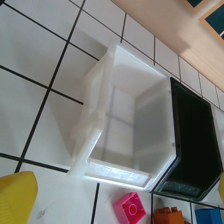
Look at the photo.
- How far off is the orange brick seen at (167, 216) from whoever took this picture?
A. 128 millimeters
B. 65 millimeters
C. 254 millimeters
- C.
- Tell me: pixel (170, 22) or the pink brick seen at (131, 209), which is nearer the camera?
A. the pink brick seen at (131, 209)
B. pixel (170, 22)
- A.
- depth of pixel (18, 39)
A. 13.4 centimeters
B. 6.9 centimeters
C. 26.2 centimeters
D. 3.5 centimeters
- C.
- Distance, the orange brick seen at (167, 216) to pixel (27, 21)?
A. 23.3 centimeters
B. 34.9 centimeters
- B.
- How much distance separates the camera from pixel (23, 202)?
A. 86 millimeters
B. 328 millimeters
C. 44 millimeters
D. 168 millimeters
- A.
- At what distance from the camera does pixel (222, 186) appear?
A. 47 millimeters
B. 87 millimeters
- B.
